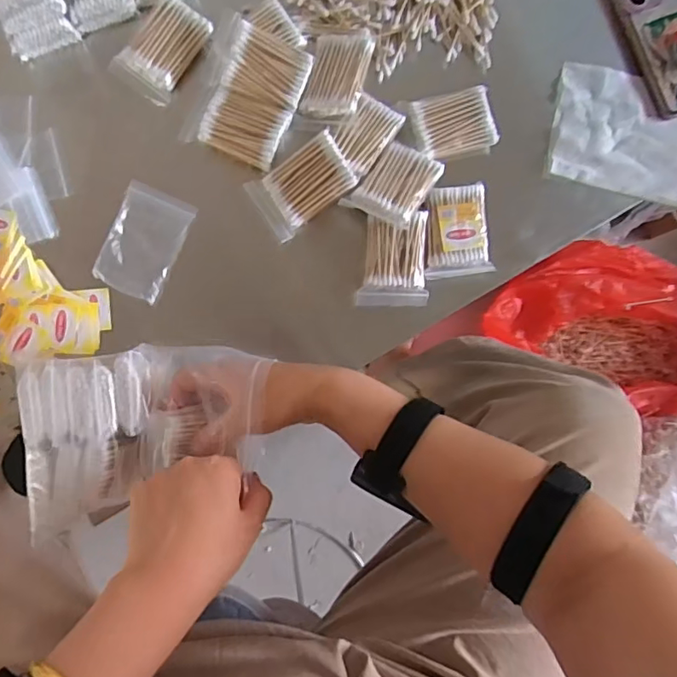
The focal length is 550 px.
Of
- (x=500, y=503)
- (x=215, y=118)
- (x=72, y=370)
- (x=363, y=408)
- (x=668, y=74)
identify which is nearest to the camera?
(x=500, y=503)

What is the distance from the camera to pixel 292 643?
1.301 feet

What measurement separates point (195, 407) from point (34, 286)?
201 mm

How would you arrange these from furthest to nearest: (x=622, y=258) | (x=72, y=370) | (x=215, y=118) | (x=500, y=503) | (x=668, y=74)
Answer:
(x=622, y=258)
(x=668, y=74)
(x=215, y=118)
(x=72, y=370)
(x=500, y=503)

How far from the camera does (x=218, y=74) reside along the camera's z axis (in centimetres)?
50.0

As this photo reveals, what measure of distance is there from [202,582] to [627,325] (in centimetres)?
93.3

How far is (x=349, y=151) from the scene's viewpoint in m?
0.517

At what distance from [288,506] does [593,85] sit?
0.742 m

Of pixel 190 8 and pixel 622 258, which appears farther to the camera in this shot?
pixel 622 258

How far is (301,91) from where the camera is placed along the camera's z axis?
1.700 ft

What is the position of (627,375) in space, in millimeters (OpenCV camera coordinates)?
(491, 65, 985)

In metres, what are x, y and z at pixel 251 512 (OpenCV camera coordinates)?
(-0.061, 0.123, 0.380)

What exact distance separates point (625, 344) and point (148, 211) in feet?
2.779

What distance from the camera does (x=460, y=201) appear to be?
532mm

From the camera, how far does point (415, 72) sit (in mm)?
550

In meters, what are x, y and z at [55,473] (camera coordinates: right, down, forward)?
(-0.222, 0.106, 0.413)

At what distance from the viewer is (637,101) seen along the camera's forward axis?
0.571 meters

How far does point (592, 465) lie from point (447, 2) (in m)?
0.443

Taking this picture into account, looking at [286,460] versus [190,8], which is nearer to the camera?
[190,8]

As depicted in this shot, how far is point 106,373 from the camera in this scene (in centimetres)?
42.6

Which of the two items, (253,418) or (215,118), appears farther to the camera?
(215,118)

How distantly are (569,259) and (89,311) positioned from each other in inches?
30.36

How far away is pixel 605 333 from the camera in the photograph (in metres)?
1.006
